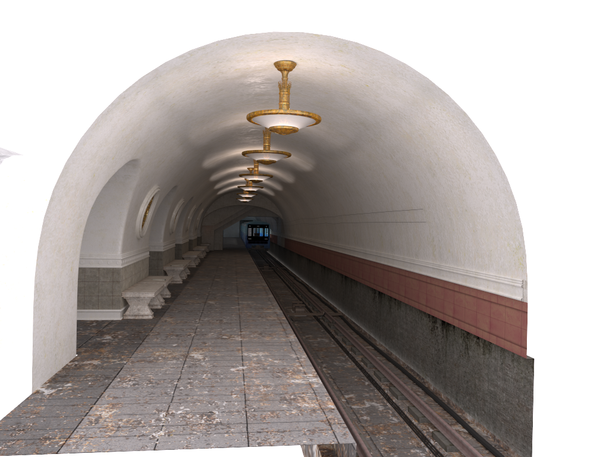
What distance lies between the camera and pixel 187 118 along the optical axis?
8705mm

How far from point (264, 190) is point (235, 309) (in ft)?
62.7

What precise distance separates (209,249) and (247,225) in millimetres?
11883

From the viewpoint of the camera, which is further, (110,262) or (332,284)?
(332,284)

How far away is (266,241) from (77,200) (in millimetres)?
40768

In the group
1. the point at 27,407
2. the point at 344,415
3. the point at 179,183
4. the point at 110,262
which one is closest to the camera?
the point at 27,407

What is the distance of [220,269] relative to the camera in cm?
2127

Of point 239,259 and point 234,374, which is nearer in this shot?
point 234,374

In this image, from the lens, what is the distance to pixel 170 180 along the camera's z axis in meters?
12.9

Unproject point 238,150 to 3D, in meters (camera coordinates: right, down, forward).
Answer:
(-1.89, -2.24, 15.20)

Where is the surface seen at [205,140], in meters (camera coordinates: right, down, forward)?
(-2.17, -1.93, 11.54)

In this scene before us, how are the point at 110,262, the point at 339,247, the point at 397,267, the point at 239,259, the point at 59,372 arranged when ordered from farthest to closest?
the point at 239,259, the point at 339,247, the point at 397,267, the point at 110,262, the point at 59,372

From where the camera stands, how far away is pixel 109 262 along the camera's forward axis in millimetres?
9844

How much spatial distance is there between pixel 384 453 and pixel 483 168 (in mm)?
3931

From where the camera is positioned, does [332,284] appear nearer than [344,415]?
No

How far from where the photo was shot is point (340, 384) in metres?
9.96

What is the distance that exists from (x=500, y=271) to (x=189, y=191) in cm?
1303

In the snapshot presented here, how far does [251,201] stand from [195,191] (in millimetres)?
14867

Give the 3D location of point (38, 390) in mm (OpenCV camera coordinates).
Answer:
(-2877, 1746, 5702)

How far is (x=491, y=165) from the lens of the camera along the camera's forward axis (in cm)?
648

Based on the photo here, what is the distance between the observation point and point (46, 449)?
4227 millimetres

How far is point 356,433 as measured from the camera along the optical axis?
6.72m

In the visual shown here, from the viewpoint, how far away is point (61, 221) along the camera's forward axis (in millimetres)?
6177
